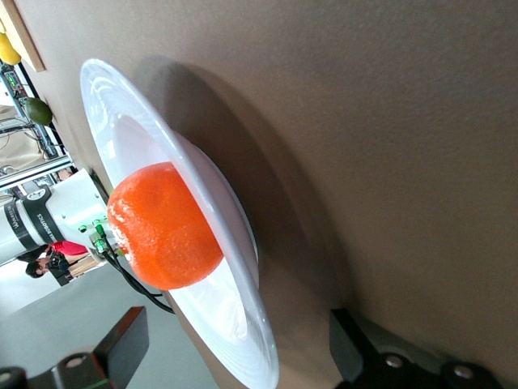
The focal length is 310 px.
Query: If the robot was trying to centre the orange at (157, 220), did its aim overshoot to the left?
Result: No.
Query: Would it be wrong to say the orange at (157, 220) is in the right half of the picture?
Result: Yes.
